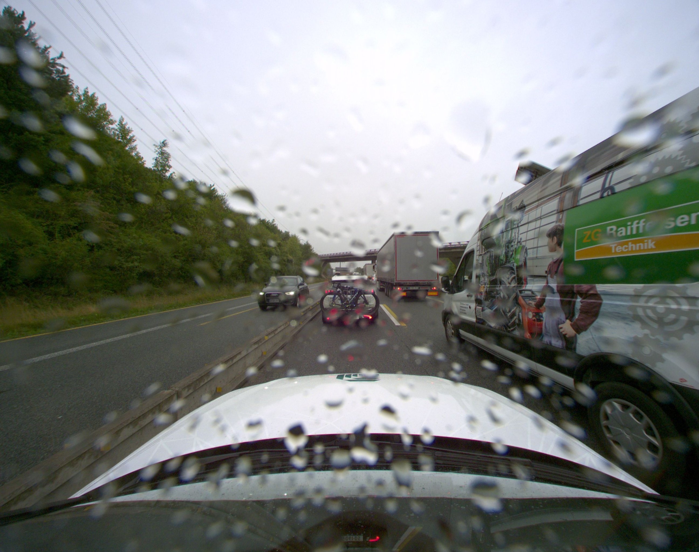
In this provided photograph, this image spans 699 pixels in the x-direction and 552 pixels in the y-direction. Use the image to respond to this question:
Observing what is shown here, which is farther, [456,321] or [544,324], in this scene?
[456,321]

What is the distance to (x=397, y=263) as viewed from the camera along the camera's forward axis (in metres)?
14.6

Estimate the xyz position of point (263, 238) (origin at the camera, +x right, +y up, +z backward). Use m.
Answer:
(-15.52, 6.07, -44.86)

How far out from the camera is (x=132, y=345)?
5.99 metres

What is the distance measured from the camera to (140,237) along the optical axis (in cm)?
1667

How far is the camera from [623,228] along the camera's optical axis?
1.99 metres

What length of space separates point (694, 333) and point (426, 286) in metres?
13.4

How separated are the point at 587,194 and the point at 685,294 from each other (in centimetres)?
110

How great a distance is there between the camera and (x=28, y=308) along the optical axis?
9.93m

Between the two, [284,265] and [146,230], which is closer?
[146,230]

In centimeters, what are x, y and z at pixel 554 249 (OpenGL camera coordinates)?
(203, 25, -265)

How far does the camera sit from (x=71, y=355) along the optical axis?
523cm

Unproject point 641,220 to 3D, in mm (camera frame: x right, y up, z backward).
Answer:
(2049, 383, -1863)

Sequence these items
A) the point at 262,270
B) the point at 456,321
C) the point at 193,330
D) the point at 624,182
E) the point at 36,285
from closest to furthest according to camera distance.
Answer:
1. the point at 624,182
2. the point at 456,321
3. the point at 193,330
4. the point at 36,285
5. the point at 262,270

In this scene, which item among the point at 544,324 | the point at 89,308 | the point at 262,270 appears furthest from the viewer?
the point at 262,270

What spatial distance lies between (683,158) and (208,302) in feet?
61.9

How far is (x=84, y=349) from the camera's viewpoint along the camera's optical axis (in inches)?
220

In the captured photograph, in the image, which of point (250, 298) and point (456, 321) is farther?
point (250, 298)

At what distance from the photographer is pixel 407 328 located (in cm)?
743

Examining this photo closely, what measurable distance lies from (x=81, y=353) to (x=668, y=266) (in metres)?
8.50

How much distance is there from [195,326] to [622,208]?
9605mm

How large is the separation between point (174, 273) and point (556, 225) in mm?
21865

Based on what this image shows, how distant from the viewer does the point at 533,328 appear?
297cm
